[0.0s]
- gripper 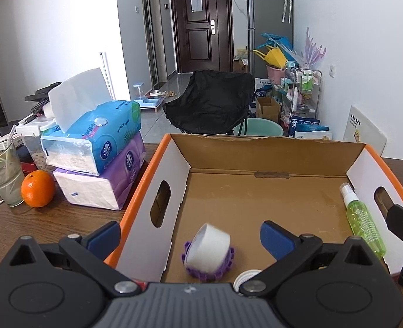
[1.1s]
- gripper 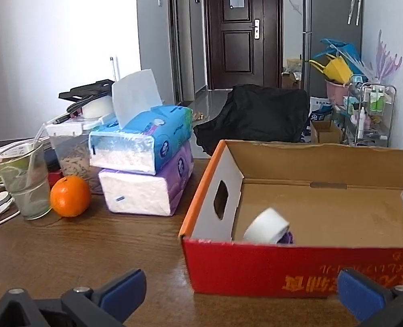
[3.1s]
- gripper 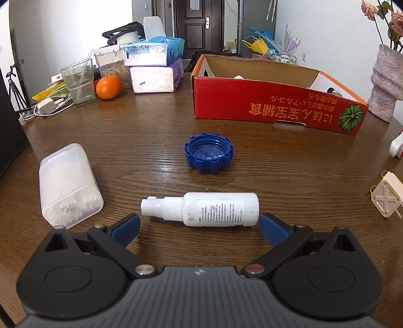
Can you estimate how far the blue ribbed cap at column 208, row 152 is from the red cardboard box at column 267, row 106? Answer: 13.2 centimeters
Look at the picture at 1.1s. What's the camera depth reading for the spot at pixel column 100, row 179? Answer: 39.6 centimeters
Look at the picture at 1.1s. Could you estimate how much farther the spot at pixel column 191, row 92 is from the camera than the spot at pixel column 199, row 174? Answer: 345.8 centimeters
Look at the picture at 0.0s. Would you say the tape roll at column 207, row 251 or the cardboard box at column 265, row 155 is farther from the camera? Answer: the cardboard box
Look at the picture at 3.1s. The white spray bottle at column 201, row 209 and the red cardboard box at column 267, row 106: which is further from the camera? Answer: the red cardboard box
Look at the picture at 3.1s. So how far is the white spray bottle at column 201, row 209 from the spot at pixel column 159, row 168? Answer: 9.3 centimeters
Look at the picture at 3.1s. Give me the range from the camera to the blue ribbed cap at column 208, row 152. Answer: 21.9 centimeters
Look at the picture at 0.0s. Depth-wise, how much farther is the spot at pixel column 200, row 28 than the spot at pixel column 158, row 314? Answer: 374.1 centimeters
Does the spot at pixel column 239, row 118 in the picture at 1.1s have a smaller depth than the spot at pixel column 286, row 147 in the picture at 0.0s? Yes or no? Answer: no
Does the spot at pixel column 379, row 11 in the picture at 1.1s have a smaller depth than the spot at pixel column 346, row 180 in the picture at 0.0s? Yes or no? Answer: no
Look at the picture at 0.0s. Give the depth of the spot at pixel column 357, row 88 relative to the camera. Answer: 101.8 centimeters
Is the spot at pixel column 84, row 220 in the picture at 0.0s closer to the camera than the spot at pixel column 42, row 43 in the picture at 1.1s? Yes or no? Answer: yes
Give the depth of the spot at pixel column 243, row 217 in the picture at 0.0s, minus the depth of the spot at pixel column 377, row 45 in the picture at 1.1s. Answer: -169.5 centimeters
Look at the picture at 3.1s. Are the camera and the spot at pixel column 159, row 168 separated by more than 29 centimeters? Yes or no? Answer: no
